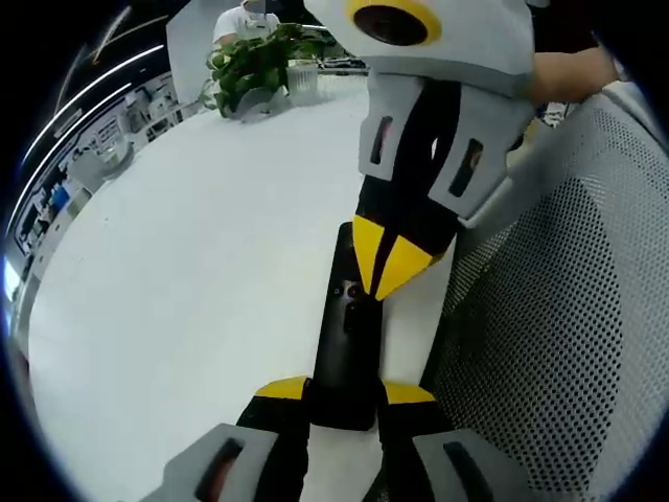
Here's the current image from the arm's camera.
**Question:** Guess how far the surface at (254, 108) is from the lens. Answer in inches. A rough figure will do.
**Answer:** 16 in.

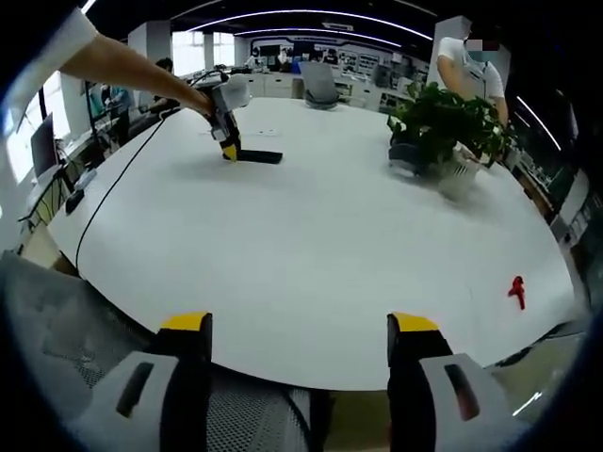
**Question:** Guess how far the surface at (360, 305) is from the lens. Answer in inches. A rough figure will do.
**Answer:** 9 in.

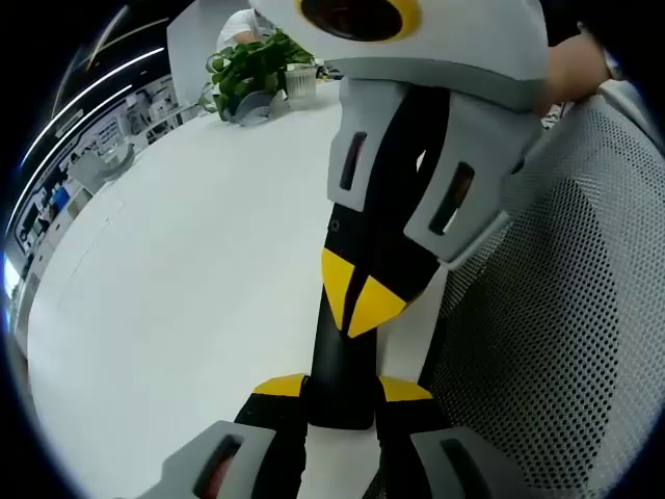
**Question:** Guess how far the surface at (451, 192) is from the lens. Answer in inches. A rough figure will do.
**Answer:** 3 in.

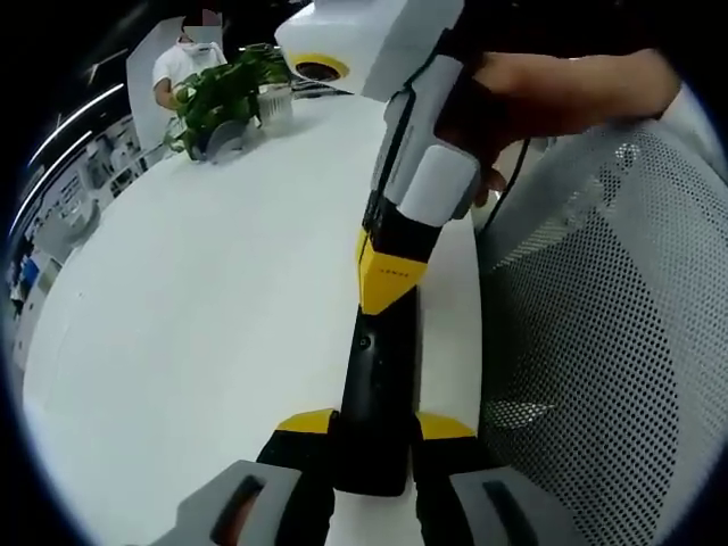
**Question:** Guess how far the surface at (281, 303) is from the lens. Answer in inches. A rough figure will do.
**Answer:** 7 in.

